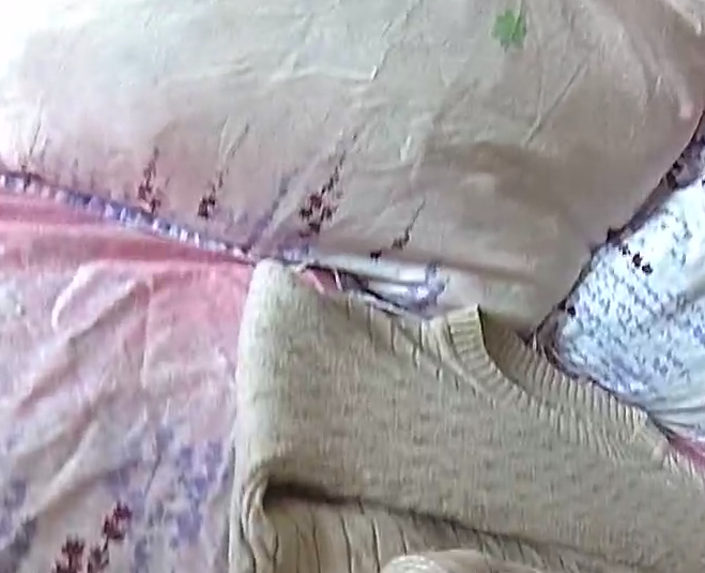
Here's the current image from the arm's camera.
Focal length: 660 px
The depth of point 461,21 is 35 cm.
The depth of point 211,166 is 37 cm.
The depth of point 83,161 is 36 cm.
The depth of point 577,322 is 48 cm.
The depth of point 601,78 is 39 cm.
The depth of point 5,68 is 33 cm.
